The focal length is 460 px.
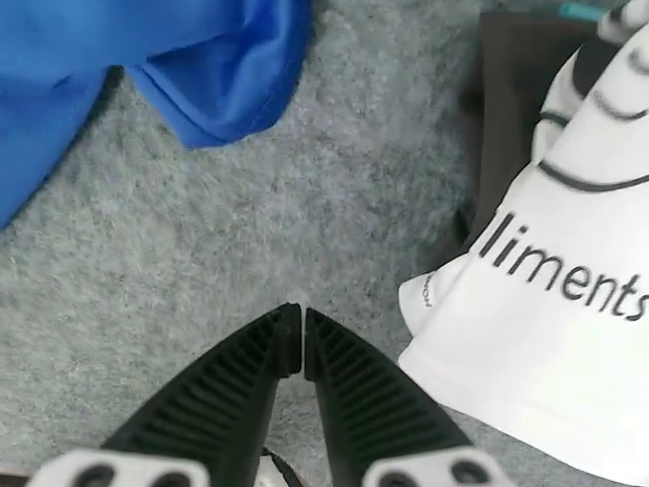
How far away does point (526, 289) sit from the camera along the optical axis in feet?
0.539

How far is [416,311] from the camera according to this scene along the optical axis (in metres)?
0.196

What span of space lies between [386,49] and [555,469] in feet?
0.865

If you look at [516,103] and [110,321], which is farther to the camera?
[110,321]

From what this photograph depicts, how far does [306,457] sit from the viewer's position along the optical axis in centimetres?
27.7

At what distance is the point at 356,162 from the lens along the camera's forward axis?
21.0 cm

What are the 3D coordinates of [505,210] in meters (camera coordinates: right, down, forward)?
(0.060, -0.012, 0.160)

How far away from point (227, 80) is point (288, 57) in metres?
0.027

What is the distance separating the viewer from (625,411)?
19.0cm

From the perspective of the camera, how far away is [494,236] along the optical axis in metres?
0.159

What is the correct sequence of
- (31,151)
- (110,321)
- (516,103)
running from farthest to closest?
(110,321)
(31,151)
(516,103)

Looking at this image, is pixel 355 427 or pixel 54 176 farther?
pixel 54 176

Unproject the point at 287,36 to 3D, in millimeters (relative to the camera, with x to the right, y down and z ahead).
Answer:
(-18, -81, 179)

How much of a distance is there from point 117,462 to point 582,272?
157 millimetres

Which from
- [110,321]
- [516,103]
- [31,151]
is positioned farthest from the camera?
[110,321]

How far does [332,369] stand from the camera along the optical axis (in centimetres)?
10.6

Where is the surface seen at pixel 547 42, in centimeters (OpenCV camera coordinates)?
(7.7, -7.3, 16.5)

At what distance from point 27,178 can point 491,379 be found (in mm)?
220

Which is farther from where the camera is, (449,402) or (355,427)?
(449,402)

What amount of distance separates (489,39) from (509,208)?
6.4 cm

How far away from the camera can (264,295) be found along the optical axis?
0.775ft

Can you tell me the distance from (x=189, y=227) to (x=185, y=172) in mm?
27

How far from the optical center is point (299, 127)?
20.4 centimetres
